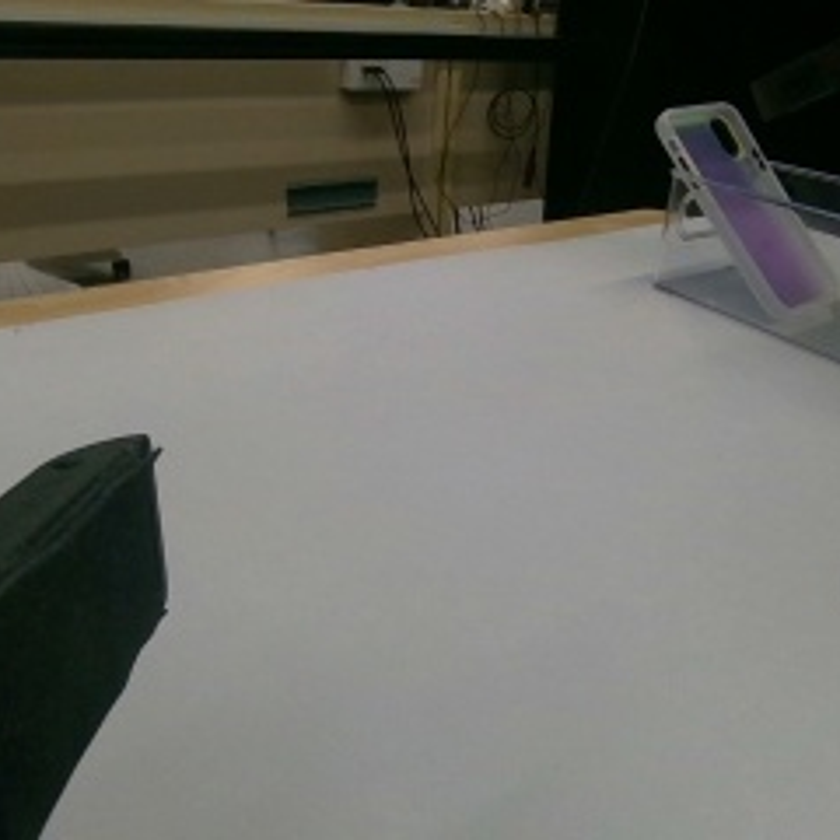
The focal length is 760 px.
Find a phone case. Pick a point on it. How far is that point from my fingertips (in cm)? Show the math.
Where the fingertips would meet: at (489, 471), depth ≈ 11.4 cm
Phone case: at (719, 166), depth ≈ 46.5 cm
Ahead = object depth − fingertip depth = 46.5 − 11.4 = 35.1 cm
Right of the fingertips ≈ 17.1 cm
Down from the fingertips ≈ -16.4 cm
Distance = √(ahead² + right² + down²) = √(35.1² + 17.1² + (-16.4)²) = 42.3 cm
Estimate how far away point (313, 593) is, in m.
0.228
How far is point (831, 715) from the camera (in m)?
0.198
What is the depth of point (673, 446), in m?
0.315
